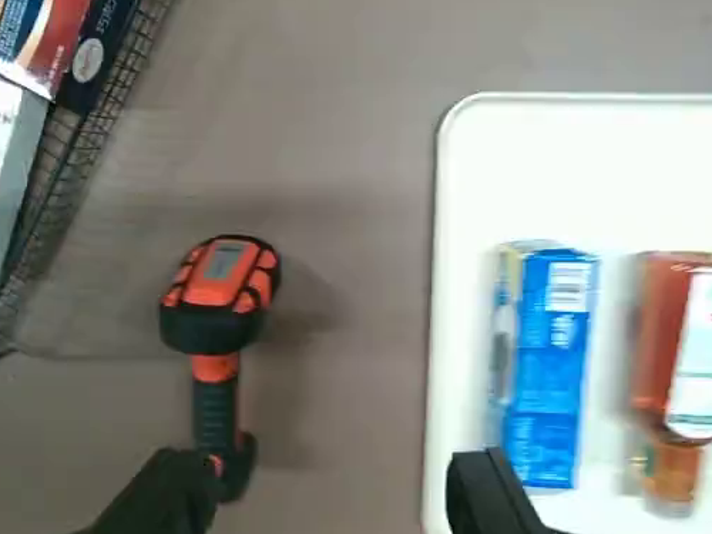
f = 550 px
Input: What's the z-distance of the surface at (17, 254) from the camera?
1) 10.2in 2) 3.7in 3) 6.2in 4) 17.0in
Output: 4)
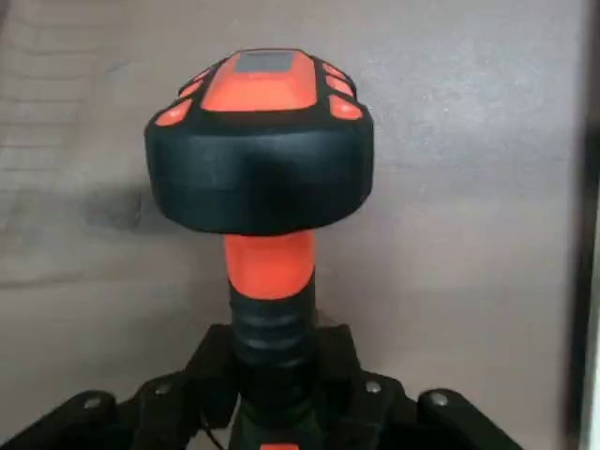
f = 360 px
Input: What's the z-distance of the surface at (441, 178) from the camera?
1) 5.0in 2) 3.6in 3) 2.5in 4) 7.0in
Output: 4)
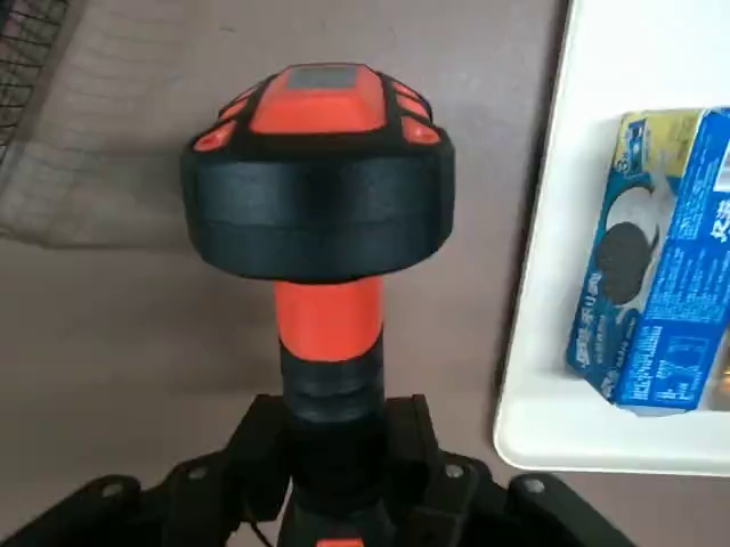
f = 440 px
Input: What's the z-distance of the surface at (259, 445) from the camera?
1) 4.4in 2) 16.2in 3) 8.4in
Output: 1)
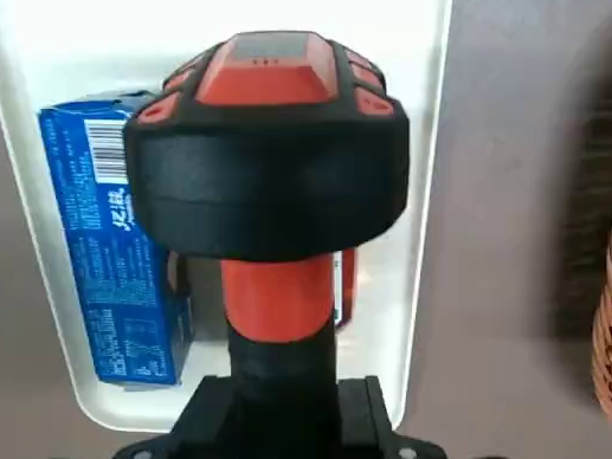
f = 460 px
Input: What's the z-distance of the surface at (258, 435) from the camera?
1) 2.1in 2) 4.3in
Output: 2)
